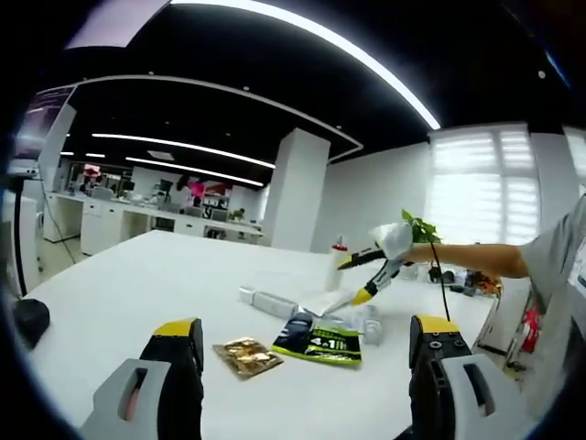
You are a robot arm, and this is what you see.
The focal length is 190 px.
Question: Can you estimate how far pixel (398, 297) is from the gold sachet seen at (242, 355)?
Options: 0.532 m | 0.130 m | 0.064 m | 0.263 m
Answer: 0.532 m

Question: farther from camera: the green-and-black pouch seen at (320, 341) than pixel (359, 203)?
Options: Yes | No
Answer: No

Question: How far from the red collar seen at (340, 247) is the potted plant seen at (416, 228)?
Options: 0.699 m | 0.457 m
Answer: 0.699 m

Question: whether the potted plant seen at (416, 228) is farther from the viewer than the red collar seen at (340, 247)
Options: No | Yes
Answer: Yes

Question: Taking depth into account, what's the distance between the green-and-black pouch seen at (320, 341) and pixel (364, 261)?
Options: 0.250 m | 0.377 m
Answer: 0.250 m

